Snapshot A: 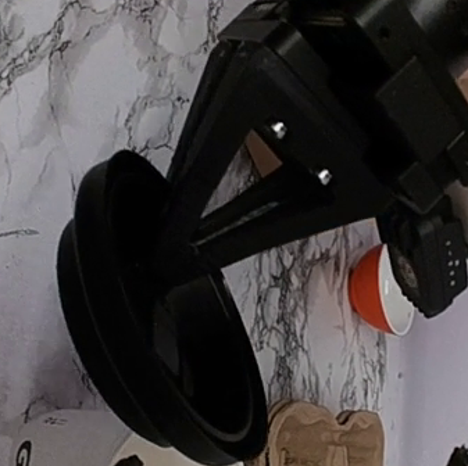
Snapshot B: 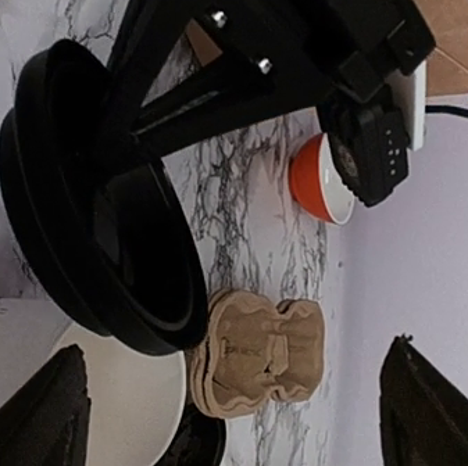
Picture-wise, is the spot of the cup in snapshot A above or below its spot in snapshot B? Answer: Below
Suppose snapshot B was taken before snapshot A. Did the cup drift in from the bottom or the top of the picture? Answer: The top
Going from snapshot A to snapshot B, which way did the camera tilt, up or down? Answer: Down
